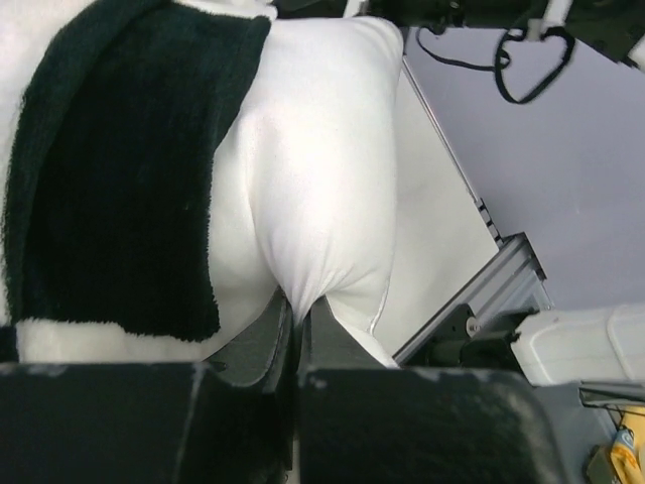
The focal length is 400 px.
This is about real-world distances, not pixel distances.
Input: Checking: how far is the spot at [595, 73] from the spot at [38, 404]? No need to be exact. Use a full sentence.
Output: The 3D distance between the spot at [595, 73] and the spot at [38, 404] comes to 26 inches.
Input: In terms of distance from the camera, by what margin does the spot at [595, 73] exceed the spot at [30, 404]? No need to be exact. Use a full sentence.
Output: Depth-wise, the spot at [595, 73] exceeds the spot at [30, 404] by 19 inches.
Input: Is the spot at [38, 404] in front of the spot at [611, 178], as seen from the camera? Reply YES or NO.
Output: YES
Input: What is the distance between the camera and the spot at [537, 49]? No need to be exact. Use a full sentence.
Output: In this image, the depth of the spot at [537, 49] is roughly 22 inches.
Input: At what distance from the camera does the spot at [549, 306] appear? No need to be exact. Use a full sentence.
Output: Relative to the camera, the spot at [549, 306] sits at a depth of 27 inches.
Input: Are the camera and the spot at [584, 162] less than 10 inches apart? Reply YES or NO.
Output: NO
Input: Tell me the distance between the spot at [611, 178] and the spot at [537, 49]. No need to be exact. Use a full sentence.
Output: distance from the spot at [611, 178] to the spot at [537, 49] is roughly 8 inches
Input: The spot at [584, 162] to the spot at [30, 404], how far? No need to be exact. Use a full sentence.
Output: The spot at [584, 162] and the spot at [30, 404] sit about 27 inches from each other.
